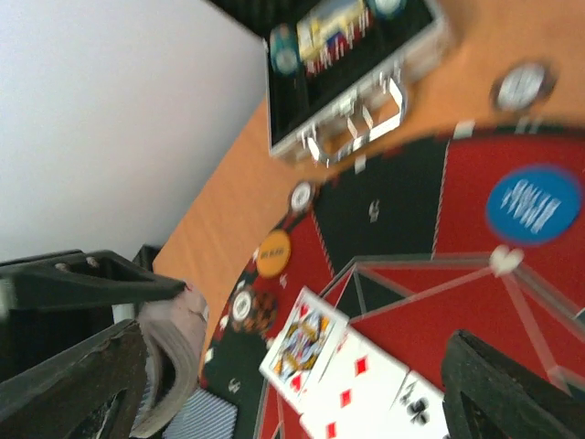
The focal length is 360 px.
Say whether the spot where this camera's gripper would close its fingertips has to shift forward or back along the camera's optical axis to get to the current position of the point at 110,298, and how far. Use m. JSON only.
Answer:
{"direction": "forward", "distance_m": 0.079}

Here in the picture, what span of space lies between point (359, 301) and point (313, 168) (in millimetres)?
158

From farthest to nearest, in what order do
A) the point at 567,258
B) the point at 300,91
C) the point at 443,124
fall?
the point at 300,91, the point at 443,124, the point at 567,258

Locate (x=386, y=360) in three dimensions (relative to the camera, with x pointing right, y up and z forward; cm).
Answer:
(6.5, -9.9, 24.7)

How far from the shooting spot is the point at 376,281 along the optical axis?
0.28 meters

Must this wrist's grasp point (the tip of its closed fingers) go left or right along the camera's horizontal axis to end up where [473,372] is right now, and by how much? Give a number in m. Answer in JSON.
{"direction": "right", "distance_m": 0.039}

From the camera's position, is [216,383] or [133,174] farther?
[133,174]

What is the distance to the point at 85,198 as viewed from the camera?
56.6 centimetres

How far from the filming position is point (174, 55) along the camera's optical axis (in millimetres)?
505

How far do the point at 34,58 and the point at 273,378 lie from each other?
0.48 meters

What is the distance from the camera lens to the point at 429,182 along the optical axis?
0.27 metres

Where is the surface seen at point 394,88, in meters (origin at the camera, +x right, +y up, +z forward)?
(0.088, 0.111, 0.305)

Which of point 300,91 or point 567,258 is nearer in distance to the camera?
point 567,258

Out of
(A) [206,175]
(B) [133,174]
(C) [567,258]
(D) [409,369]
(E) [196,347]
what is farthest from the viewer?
(A) [206,175]

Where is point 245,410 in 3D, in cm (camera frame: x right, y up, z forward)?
(-4.3, -17.8, 32.8)

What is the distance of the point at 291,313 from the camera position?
32.8 centimetres

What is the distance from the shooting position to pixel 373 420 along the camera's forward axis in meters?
0.24

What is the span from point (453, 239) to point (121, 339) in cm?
22.1

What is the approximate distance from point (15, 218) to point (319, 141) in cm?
49.0

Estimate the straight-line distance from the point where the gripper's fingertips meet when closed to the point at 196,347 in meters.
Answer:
0.08

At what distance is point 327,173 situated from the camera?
0.36 metres

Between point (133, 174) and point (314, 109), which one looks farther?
point (133, 174)

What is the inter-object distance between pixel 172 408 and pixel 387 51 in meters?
0.30

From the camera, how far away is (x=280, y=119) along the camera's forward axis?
1.380 feet

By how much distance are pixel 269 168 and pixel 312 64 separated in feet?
0.44

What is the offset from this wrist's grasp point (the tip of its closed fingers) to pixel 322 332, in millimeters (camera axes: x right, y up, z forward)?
(23, -62, 199)

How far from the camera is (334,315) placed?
0.29 metres
